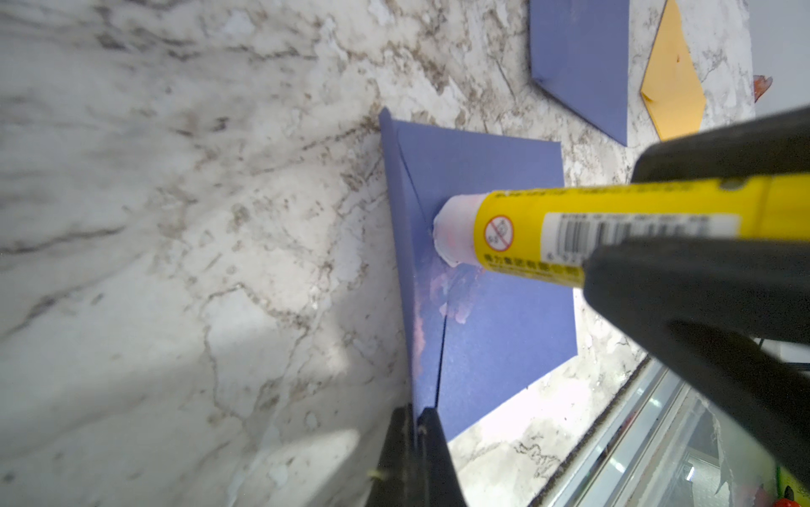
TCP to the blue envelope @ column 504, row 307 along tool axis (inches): 1.5
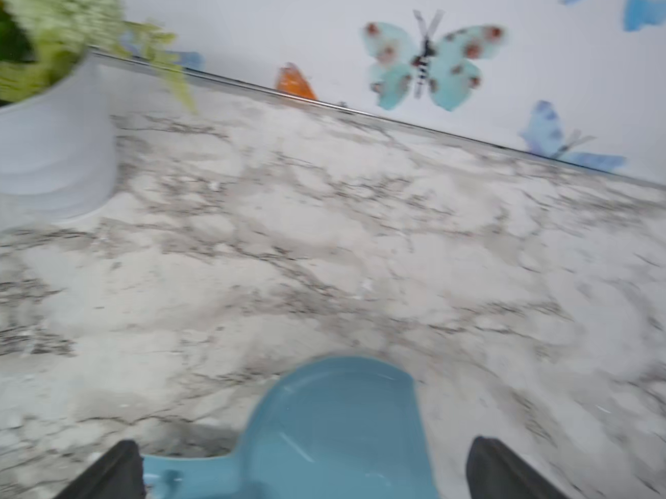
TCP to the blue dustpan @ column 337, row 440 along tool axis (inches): 4.0
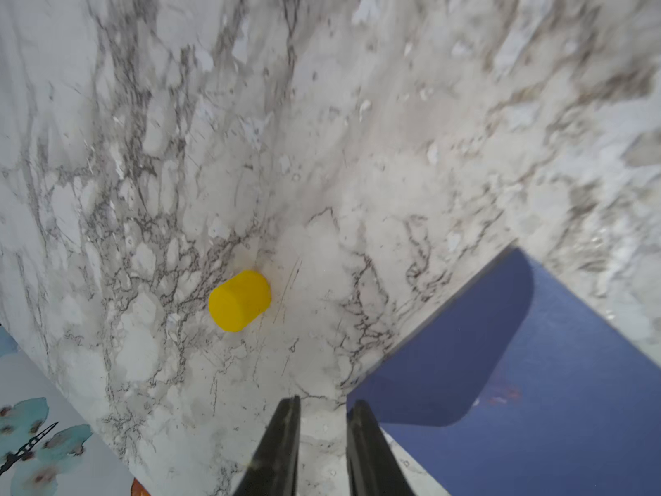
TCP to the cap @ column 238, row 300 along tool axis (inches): 2.2
